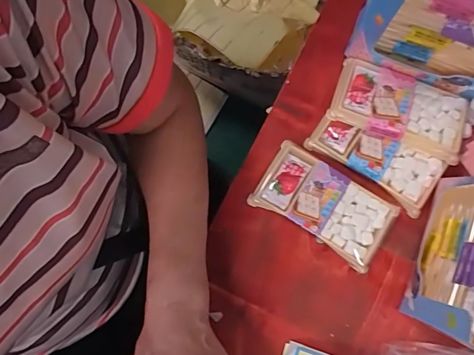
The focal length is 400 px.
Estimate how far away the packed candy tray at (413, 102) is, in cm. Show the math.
Edge pixels: (337, 84), (462, 134)
Actual span: about 14.3 cm
Apparent span = sqrt((462 - 337)^2 + (134 - 84)^2) = 135 px
Distance from the camera = focal length * actual span / apparent span = 400 * 14.3 / 135 = 42.4 cm
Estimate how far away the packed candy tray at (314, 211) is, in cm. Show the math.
Edge pixels: (266, 170), (382, 241)
Actual span: about 13.9 cm
Apparent span = sqrt((382 - 266)^2 + (241 - 170)^2) = 136 px
Distance from the camera = focal length * actual span / apparent span = 400 * 13.9 / 136 = 40.9 cm
